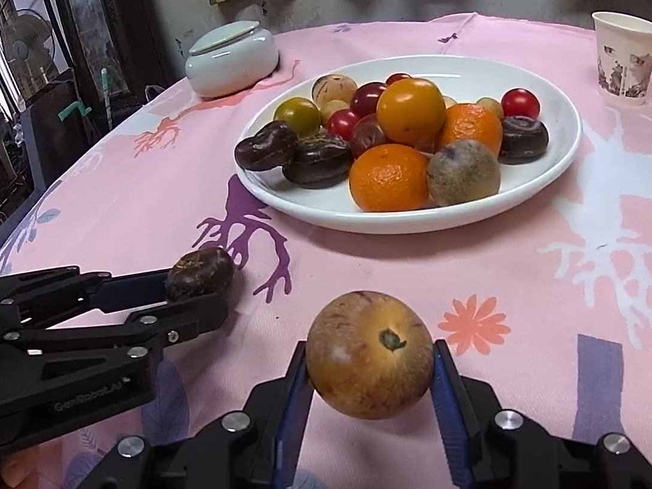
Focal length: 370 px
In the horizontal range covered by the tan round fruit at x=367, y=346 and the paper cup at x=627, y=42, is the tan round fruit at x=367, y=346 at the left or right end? left
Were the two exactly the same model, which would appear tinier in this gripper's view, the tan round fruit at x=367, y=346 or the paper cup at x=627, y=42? the paper cup
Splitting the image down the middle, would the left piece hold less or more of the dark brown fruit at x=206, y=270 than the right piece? more
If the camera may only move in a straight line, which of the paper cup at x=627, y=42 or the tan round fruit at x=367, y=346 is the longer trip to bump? the paper cup
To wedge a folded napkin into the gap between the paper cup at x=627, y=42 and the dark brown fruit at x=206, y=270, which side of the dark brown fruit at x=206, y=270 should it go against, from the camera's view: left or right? right
